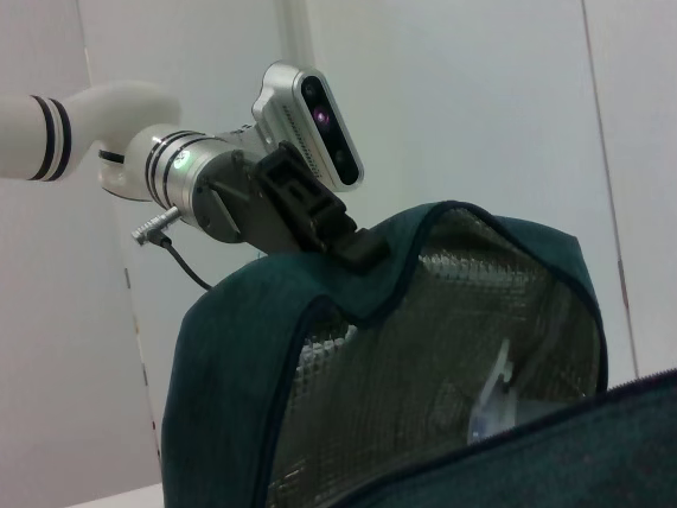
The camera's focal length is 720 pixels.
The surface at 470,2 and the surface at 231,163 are 47.6 cm apart.
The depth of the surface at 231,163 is 43.8 cm.
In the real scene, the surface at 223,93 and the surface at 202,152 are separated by 96.9 cm, point to point.
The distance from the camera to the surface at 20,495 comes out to 139.9 cm.
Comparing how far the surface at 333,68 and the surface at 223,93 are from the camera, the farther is the surface at 223,93.
